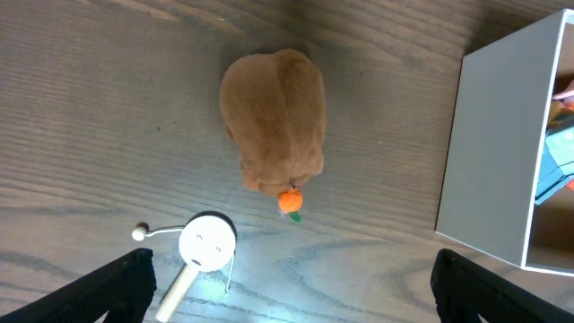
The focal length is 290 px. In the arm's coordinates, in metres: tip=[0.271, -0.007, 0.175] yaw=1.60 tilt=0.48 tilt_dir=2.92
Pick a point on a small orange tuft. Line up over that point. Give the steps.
Small orange tuft: pixel (290, 197)
Spot straight below the gripper: (262, 198)
Offset right in the picture ≈ 0.020 m
Offset up in the picture ≈ 0.006 m
Picture right, in the arm's axes = (cos(yaw), sin(yaw)) = (cos(1.60), sin(1.60)) = (-0.029, 1.000)
Picture up, in the arm's axes = (-sin(yaw), cos(yaw)) = (-1.000, -0.029)
Move = offset right * picture right + offset up * picture up = 0.020 * (-0.029, 1.000) + 0.006 * (-1.000, -0.029) = (-0.007, 0.020) m
Goal = tip + move = (0.271, -0.007) + (-0.007, 0.020) = (0.264, 0.013) m
Distance to move = sqrt((-0.007)^2 + 0.020^2) = 0.021 m
Lined up already (within 0.02 m)? 0.021 >= 0.02, so no
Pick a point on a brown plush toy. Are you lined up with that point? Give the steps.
Brown plush toy: pixel (272, 92)
Spot straight below the gripper: (262, 198)
Offset right in the picture ≈ 0.002 m
Offset up in the picture ≈ 0.081 m
Picture right, in the arm's axes = (cos(yaw), sin(yaw)) = (cos(1.60), sin(1.60)) = (-0.029, 1.000)
Picture up, in the arm's axes = (-sin(yaw), cos(yaw)) = (-1.000, -0.029)
Move = offset right * picture right + offset up * picture up = 0.002 * (-0.029, 1.000) + 0.081 * (-1.000, -0.029) = (-0.081, 0.000) m
Goal = tip + move = (0.271, -0.007) + (-0.081, 0.000) = (0.190, -0.007) m
Distance to move = sqrt((-0.081)^2 + 0.000^2) = 0.081 m
Lined up (within 0.02 m)? 0.081 >= 0.02, so no
